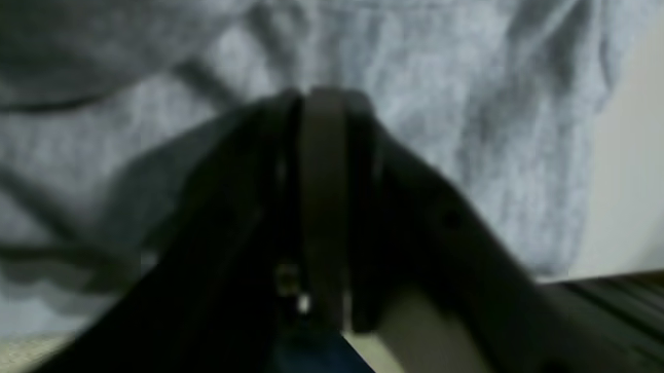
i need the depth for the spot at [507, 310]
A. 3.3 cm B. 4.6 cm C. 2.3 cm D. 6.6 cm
D
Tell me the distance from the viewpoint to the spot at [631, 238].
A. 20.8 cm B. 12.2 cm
A
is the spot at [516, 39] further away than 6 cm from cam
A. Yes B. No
A
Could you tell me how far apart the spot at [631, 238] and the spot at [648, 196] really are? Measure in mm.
17 mm.
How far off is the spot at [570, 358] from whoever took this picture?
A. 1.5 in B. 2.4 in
B
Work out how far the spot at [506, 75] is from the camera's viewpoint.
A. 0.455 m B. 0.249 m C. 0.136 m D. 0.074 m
C
